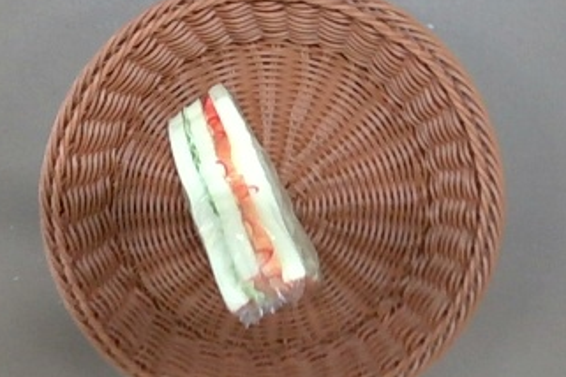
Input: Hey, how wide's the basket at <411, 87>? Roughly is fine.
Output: 0.29 meters
